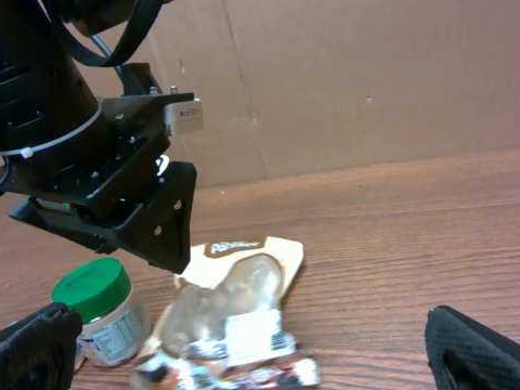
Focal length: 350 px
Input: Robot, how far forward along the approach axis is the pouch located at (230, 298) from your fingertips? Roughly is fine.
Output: 0.18 m
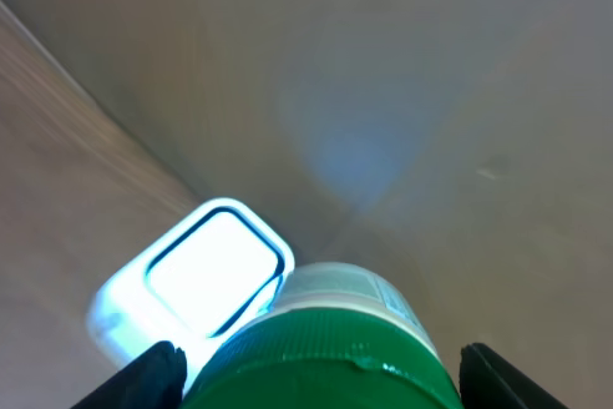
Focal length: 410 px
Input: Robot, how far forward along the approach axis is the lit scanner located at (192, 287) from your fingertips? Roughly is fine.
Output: 0.15 m
